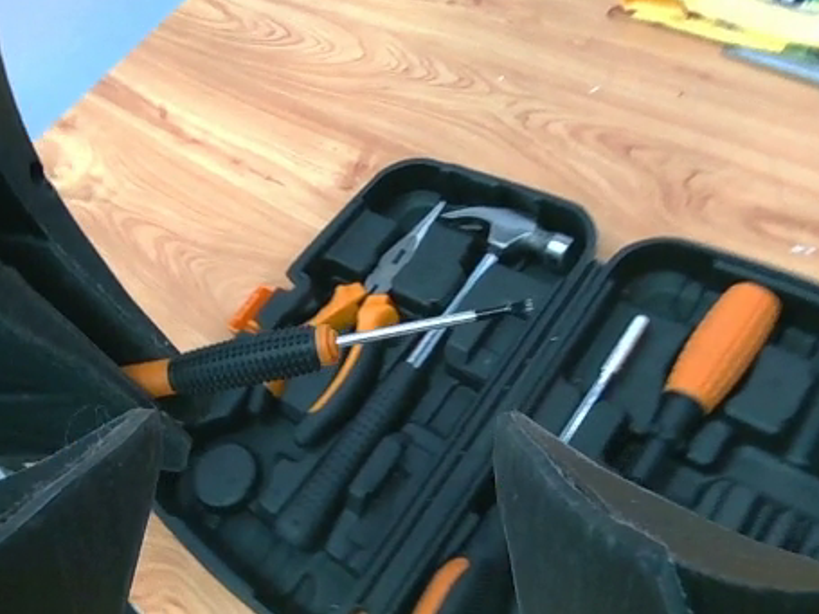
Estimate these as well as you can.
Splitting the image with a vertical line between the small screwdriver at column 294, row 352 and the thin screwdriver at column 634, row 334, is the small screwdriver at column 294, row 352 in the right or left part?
Left

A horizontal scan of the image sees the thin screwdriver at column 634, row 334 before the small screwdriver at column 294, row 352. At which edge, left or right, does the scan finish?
Left

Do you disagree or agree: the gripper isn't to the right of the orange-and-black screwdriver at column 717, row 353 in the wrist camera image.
Agree

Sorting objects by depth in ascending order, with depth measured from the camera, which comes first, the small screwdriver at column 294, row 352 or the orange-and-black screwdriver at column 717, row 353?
The small screwdriver

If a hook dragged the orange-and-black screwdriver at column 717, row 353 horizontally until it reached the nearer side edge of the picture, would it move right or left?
Right

